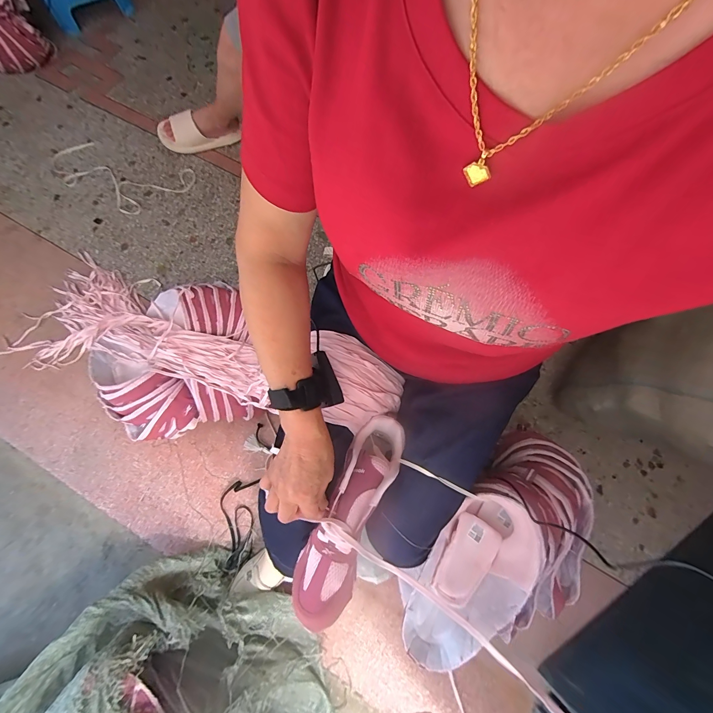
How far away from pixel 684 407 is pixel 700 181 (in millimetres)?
750

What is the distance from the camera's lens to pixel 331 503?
0.419 m

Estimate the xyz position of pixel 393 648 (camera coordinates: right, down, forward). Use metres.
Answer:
(0.083, 0.662, 0.739)

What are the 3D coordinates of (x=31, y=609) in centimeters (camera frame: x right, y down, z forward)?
(-84.4, 65.7, 84.6)

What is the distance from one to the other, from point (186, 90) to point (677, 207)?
190.0 centimetres

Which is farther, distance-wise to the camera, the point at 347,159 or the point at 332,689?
the point at 332,689

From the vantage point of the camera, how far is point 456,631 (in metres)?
0.462

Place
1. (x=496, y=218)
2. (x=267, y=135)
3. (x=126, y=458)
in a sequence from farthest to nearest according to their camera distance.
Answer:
(x=126, y=458) > (x=267, y=135) > (x=496, y=218)

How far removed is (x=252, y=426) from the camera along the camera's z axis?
0.865 m

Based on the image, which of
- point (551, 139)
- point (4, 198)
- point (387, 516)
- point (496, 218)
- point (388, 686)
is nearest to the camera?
point (551, 139)

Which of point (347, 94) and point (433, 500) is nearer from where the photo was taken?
point (347, 94)

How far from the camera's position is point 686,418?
658mm

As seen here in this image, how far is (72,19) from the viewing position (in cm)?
162.0

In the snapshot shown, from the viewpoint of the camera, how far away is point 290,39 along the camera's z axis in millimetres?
180

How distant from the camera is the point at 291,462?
0.378m

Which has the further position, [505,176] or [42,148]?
[42,148]

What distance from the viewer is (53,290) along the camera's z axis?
40.65 inches

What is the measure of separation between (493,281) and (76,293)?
4.178ft

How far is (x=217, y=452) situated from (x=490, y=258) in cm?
86.2

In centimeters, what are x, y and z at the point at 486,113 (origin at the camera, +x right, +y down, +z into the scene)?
(6.5, -12.2, 16.3)

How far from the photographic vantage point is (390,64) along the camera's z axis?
0.162 metres

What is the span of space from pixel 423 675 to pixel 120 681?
59.8 centimetres

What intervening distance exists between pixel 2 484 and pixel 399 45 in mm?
1387
